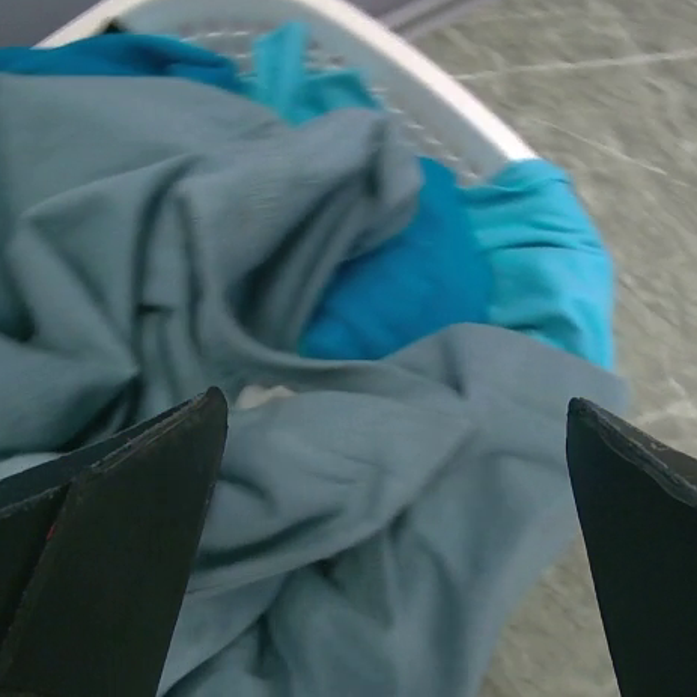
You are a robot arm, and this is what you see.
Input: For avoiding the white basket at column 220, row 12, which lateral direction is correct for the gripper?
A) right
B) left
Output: A
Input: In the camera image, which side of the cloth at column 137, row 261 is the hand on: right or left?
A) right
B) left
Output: A
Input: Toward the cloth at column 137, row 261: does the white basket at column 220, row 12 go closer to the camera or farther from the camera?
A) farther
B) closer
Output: B
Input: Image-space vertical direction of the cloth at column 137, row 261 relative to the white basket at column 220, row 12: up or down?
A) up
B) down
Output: B
